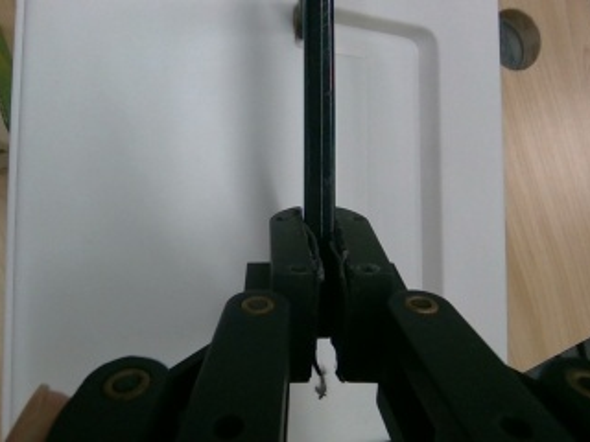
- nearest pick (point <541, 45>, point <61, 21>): Point <61, 21>
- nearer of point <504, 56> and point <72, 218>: Point <72, 218>
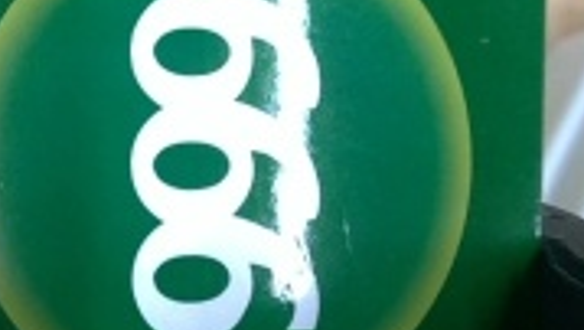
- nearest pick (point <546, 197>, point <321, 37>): Point <321, 37>
